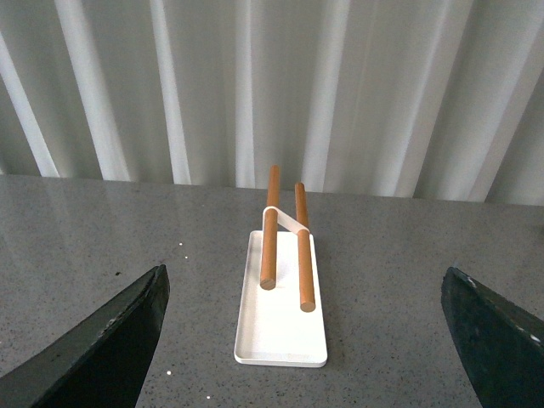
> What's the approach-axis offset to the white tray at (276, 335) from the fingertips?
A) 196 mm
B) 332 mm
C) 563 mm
A
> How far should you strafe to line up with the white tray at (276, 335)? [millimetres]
Left: 3 mm.
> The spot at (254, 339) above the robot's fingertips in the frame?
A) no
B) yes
A
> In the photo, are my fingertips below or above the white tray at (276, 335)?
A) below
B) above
B
